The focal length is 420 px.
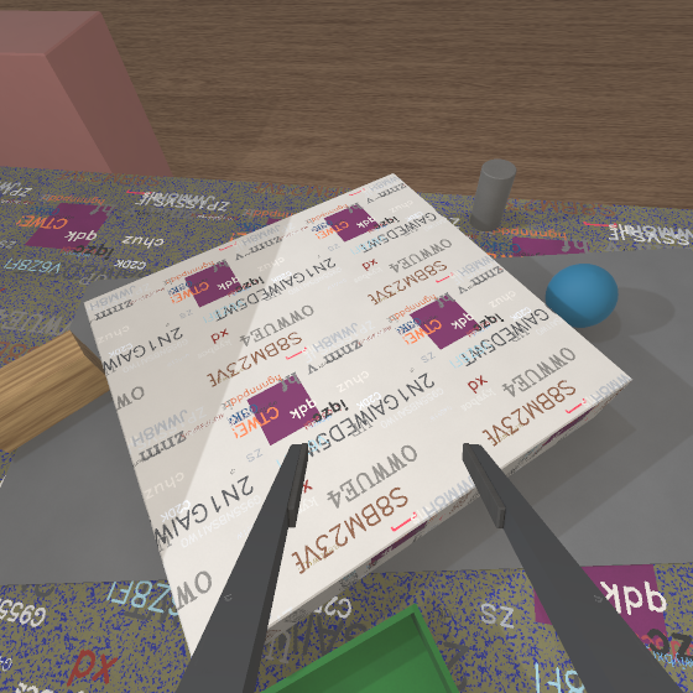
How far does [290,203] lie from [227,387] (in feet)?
0.745

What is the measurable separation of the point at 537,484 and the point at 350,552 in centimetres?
12.1

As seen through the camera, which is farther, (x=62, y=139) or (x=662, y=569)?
(x=62, y=139)

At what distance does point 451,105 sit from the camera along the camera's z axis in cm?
203.4

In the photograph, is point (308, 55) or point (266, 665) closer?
point (266, 665)

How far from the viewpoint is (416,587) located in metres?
0.212

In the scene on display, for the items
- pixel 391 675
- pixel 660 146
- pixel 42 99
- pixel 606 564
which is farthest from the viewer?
pixel 660 146

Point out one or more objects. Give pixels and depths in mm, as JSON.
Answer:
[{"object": "box", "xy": [340, 373], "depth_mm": 226}, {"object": "ball", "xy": [582, 295], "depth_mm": 262}, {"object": "block", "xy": [47, 387], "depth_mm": 252}, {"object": "cylinder", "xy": [491, 194], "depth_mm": 325}]

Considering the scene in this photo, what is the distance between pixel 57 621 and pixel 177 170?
6.469 feet

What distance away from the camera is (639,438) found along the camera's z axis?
247 mm

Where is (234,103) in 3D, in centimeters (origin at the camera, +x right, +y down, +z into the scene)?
(-57.7, -125.4, 216.0)

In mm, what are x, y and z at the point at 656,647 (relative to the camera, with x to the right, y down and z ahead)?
(143, 139, 193)

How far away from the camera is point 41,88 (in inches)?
42.63

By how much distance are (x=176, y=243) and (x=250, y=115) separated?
204.0 cm

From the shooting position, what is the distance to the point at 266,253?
0.921ft

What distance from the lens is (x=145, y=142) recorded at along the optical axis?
4.604 feet

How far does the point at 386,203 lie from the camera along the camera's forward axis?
0.303 meters

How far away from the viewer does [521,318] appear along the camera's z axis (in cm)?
23.9
